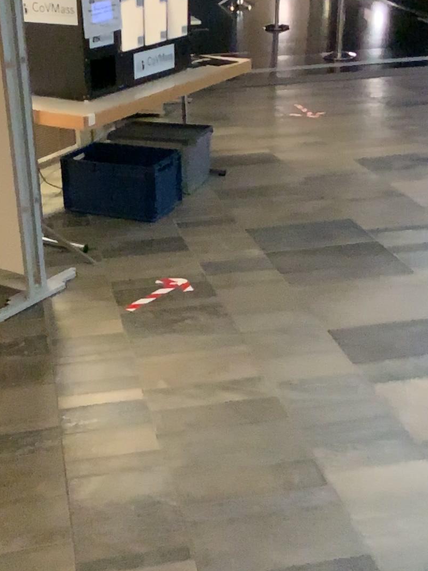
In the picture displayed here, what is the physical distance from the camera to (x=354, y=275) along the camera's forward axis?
3.94 metres

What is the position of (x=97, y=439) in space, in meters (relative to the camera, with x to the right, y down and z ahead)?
(-0.38, 0.50, 2.76)

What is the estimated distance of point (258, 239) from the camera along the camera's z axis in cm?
439

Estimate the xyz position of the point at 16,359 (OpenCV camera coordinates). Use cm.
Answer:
(-76, 28, 325)

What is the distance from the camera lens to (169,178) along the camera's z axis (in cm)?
482

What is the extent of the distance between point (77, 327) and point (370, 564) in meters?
1.68

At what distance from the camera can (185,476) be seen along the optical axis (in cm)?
258

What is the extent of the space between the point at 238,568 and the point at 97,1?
2980mm

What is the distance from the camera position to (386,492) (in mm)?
2500

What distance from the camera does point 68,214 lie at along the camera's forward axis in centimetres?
477

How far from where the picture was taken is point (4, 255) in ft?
12.0

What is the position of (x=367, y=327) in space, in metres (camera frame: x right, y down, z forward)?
(0.61, 0.17, 3.46)

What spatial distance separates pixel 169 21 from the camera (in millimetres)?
4732

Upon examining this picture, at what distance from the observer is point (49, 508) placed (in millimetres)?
2448
